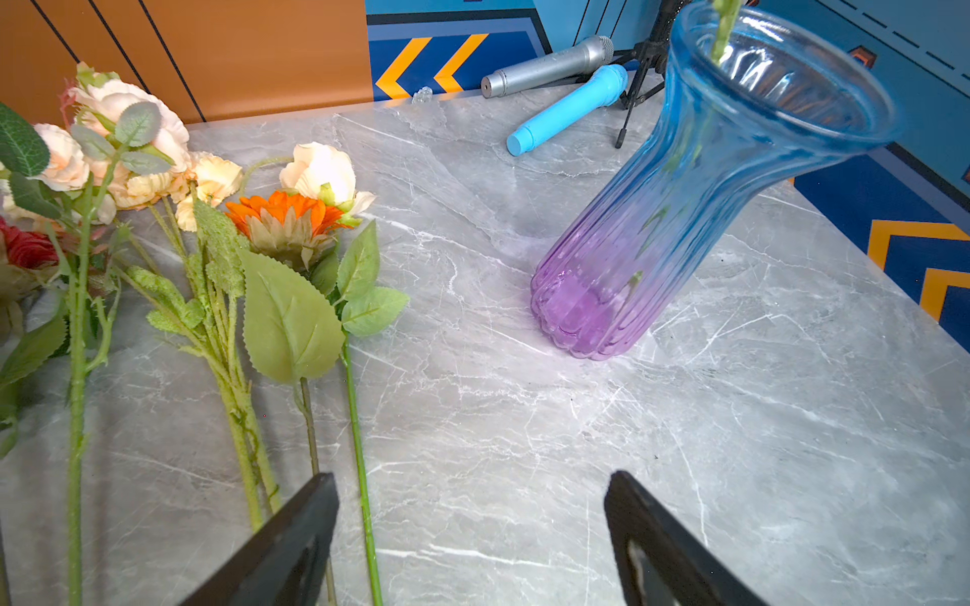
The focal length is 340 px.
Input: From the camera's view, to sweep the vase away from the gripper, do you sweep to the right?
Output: Yes
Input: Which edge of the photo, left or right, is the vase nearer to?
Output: Right
